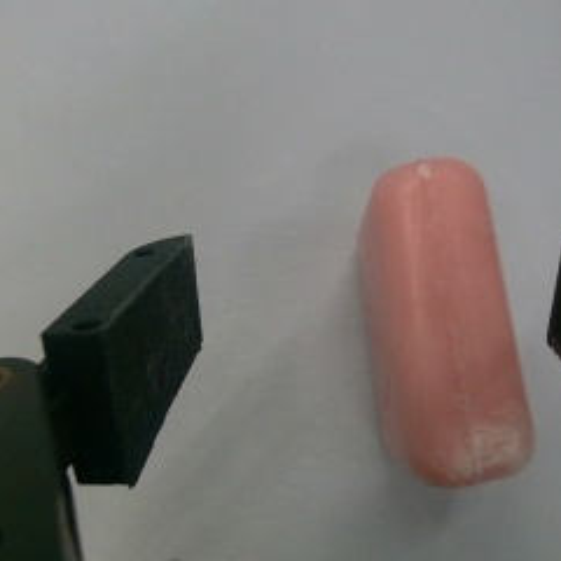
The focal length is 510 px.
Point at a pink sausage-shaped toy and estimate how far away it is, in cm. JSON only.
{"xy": [454, 421], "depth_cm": 10.9}
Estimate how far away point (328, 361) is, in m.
0.16
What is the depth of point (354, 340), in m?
0.17
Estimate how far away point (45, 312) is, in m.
0.16
